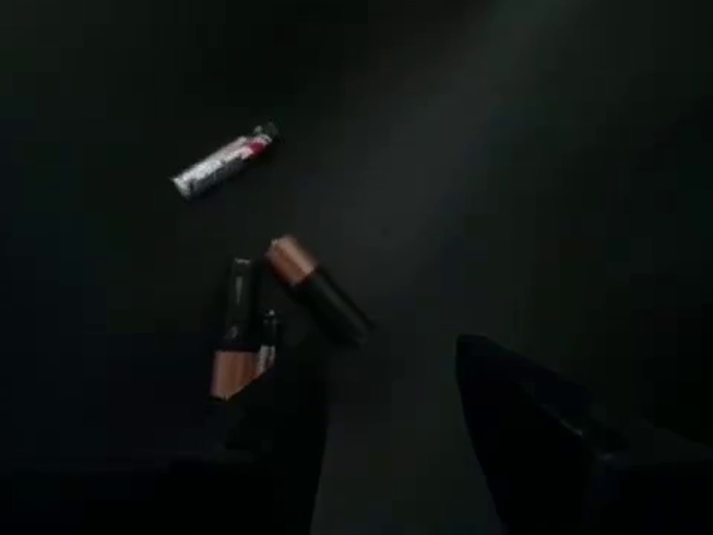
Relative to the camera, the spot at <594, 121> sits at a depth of 0.23 m.
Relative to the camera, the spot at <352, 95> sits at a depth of 0.20 m.
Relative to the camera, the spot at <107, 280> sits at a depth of 0.17 m.
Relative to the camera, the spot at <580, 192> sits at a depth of 0.23 m.
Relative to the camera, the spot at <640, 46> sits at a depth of 0.24 m.
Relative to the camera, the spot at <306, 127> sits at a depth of 0.20 m.
